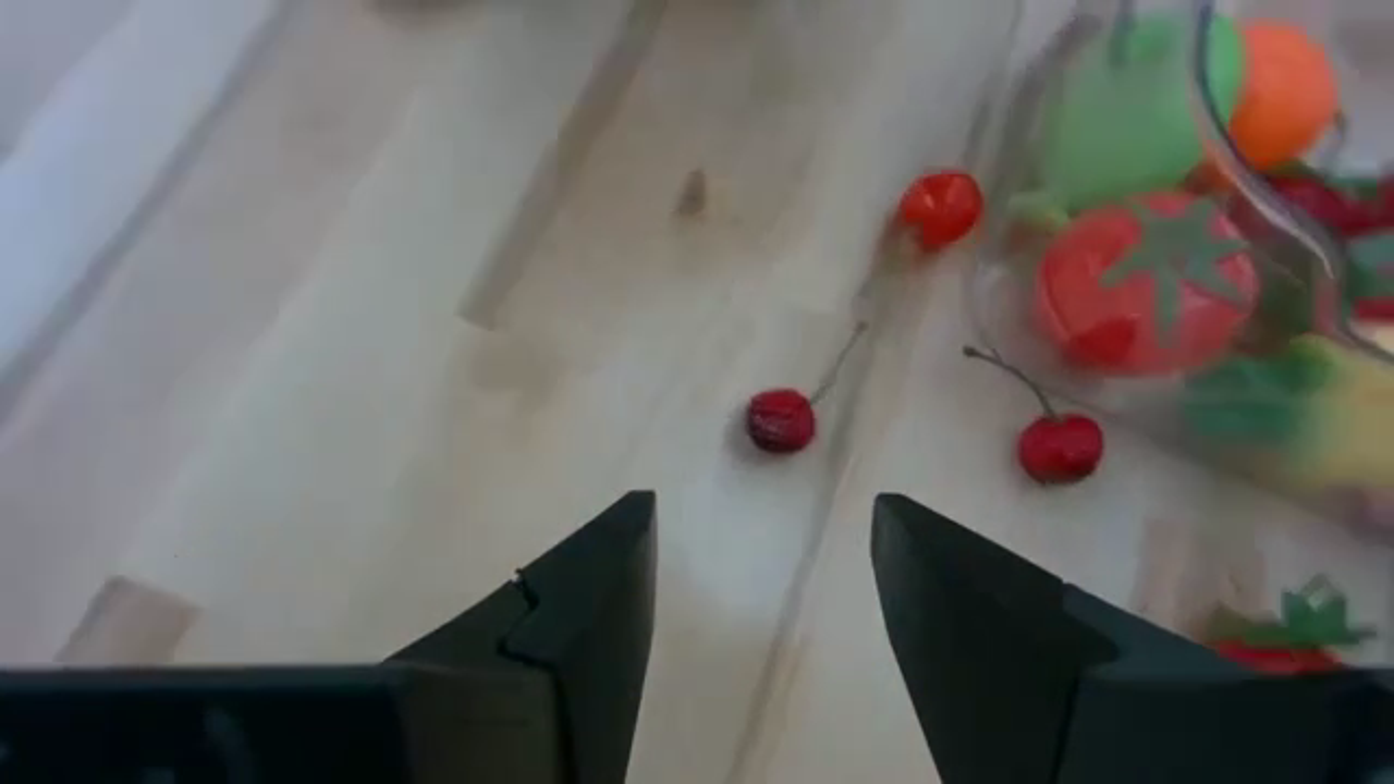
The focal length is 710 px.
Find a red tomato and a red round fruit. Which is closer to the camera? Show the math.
Red tomato: at (942, 203), depth ≈ 21.9 cm
Red round fruit: at (780, 423), depth ≈ 19.5 cm
Comparison: 19.5 < 21.9
Closer to the camera: red round fruit
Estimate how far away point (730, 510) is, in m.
0.203
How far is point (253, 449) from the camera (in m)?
0.187
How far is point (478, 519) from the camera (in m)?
0.192
